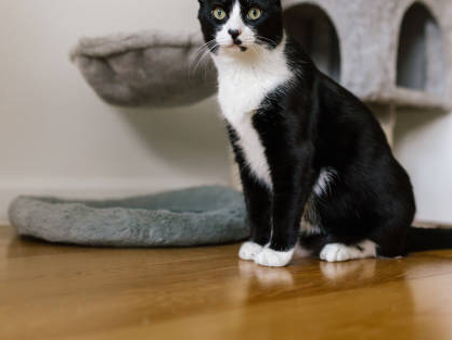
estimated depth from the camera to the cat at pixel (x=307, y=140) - 1.15m
